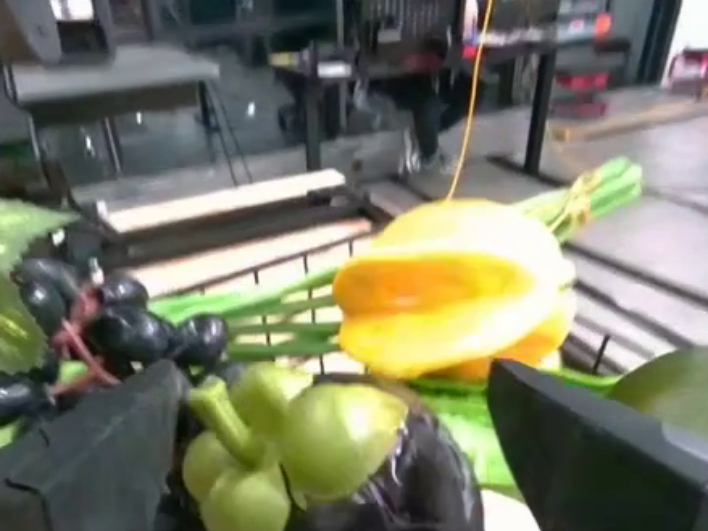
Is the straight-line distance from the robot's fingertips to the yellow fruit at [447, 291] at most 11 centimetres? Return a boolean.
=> True
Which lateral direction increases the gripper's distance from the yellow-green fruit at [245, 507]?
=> Right.
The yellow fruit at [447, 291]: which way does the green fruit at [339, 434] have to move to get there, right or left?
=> Right.
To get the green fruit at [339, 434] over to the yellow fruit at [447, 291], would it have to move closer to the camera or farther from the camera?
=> Farther.
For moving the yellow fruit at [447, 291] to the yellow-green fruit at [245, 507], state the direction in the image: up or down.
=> Down.
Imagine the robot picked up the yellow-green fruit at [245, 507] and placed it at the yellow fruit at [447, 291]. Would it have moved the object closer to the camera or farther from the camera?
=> Farther.
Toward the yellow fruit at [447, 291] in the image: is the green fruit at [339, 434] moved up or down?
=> Up.
